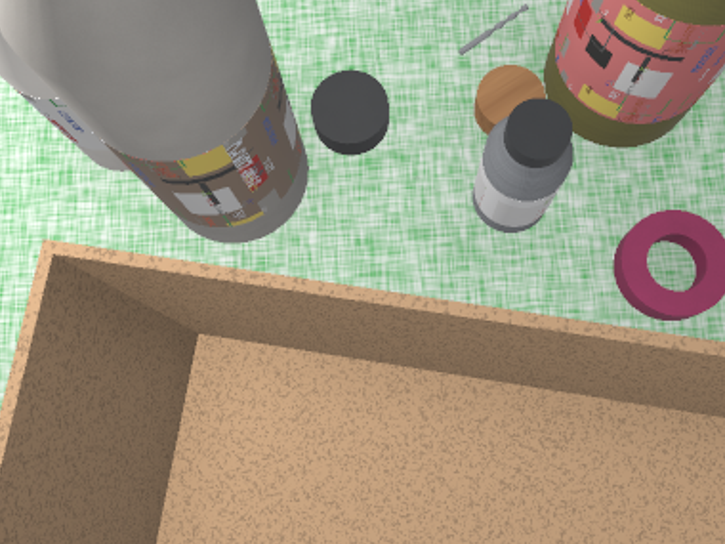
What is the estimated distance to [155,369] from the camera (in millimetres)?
430

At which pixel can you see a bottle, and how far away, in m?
[136, 8], 0.268 m

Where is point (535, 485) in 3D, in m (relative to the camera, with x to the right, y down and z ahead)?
(0.093, 0.115, 0.480)

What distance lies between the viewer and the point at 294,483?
48.5cm

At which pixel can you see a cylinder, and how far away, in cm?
[504,94], 50.3 cm

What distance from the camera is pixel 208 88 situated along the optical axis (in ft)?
1.04

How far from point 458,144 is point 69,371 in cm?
28.3

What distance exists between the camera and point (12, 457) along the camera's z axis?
285mm

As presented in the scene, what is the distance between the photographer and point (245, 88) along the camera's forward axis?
1.122 ft

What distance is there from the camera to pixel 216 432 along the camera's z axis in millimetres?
492

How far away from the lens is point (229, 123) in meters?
0.35

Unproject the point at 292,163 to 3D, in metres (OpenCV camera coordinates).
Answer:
(-0.037, -0.058, 0.462)

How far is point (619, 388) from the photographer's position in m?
0.42
